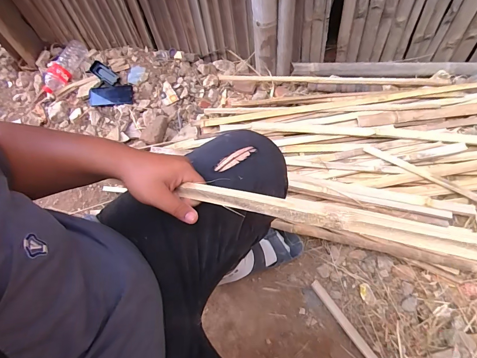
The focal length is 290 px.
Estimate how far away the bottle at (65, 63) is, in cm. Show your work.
Opposite edges: (85, 46), (43, 89)
True span across the line of sight: about 23.9 cm
Span in pixels = sqrt((85 - 43)^2 + (89 - 46)^2) = 60 px
Depth = focal length * true span / span in pixels = 290 * 23.9 / 60 = 115.5 cm
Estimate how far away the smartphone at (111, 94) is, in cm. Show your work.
Opposite edges: (88, 97), (133, 94)
True span across the line of sight: about 16.4 cm
Span in pixels = sqrt((133 - 88)^2 + (97 - 94)^2) = 45 px
Depth = focal length * true span / span in pixels = 290 * 16.4 / 45 = 105.7 cm
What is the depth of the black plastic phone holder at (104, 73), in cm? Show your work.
Opposite edges: (93, 63), (117, 83)
True span across the line of sight: about 11.8 cm
Span in pixels = sqrt((117 - 93)^2 + (83 - 63)^2) = 31 px
Depth = focal length * true span / span in pixels = 290 * 11.8 / 31 = 110.4 cm
